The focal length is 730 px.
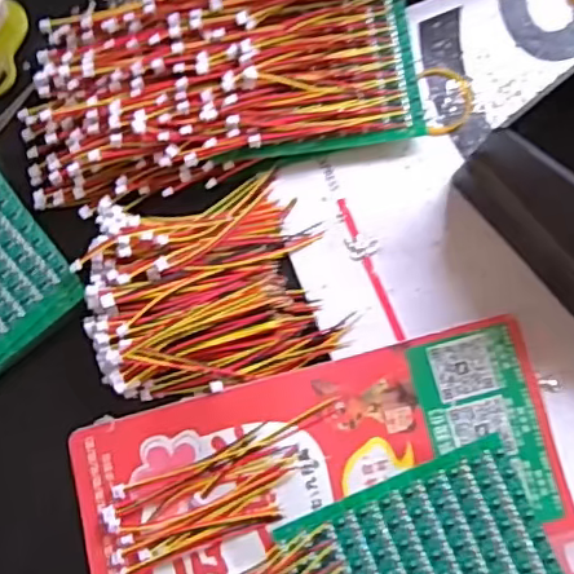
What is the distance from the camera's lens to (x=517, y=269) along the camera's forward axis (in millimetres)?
322

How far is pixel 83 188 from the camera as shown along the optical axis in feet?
1.096

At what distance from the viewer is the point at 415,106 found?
1.081 feet

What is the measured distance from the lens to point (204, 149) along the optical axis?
312 millimetres

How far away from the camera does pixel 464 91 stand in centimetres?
33.9

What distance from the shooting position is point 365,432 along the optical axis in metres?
0.311

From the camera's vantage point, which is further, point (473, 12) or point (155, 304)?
point (473, 12)

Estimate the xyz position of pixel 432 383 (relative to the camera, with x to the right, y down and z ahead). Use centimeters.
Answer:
(6.1, 4.0, 31.2)

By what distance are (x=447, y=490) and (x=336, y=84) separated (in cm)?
18.0

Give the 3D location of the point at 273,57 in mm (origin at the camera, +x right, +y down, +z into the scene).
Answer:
(-6, -105, 326)

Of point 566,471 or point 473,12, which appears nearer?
point 566,471

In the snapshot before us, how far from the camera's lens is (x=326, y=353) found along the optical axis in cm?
32.2

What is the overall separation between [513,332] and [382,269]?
0.203 feet

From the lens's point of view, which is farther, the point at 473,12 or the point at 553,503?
the point at 473,12

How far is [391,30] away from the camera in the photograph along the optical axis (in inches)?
13.16

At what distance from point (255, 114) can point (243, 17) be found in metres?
0.047

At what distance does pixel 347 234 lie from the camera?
0.330 meters

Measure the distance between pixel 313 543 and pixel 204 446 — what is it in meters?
0.059

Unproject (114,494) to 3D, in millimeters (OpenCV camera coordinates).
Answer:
(-72, 86, 316)

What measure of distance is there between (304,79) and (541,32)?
0.391 feet

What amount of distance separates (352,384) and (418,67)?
15.1 centimetres
